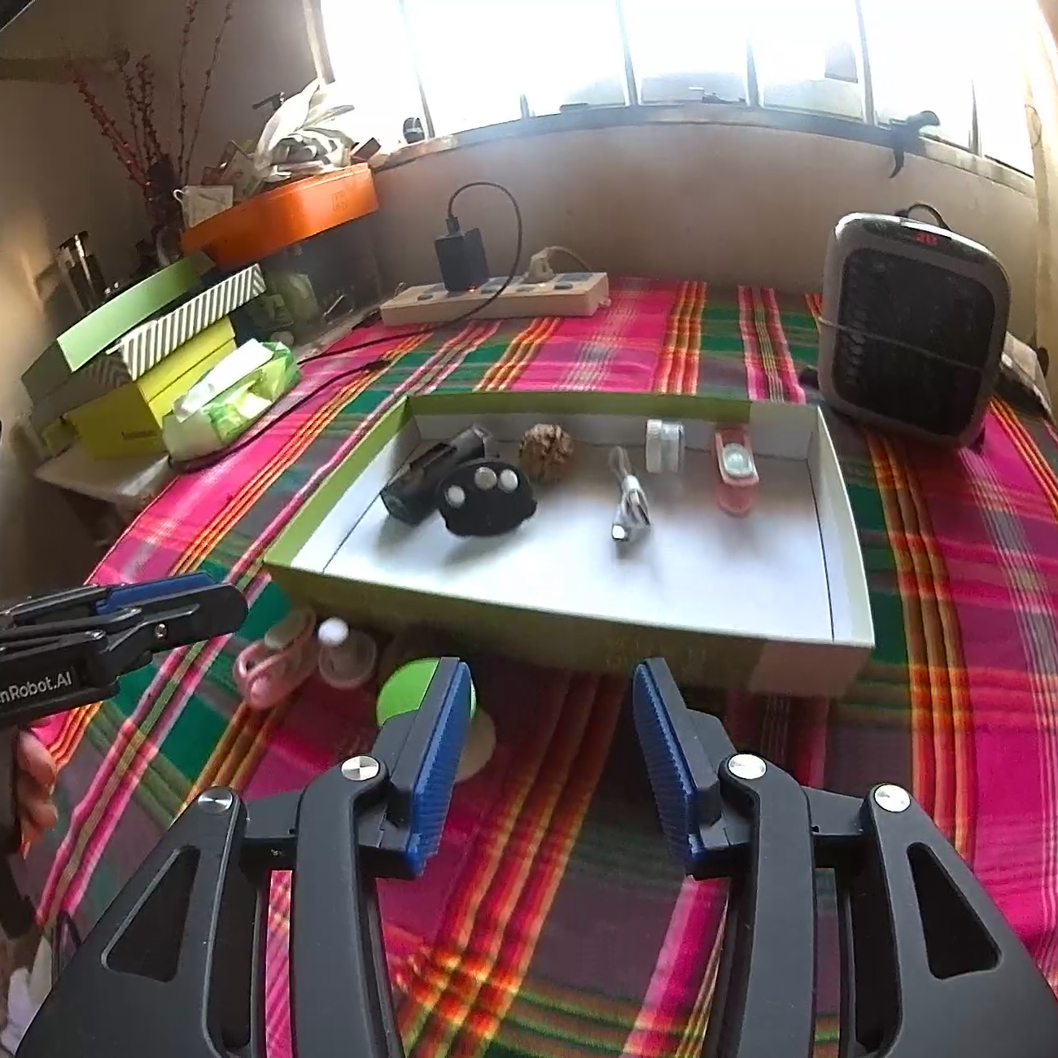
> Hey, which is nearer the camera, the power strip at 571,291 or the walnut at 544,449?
The nearer one is the walnut.
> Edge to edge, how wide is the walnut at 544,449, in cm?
It's about 2.7 cm across.
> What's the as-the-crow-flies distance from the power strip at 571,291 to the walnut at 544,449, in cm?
~27.1 cm
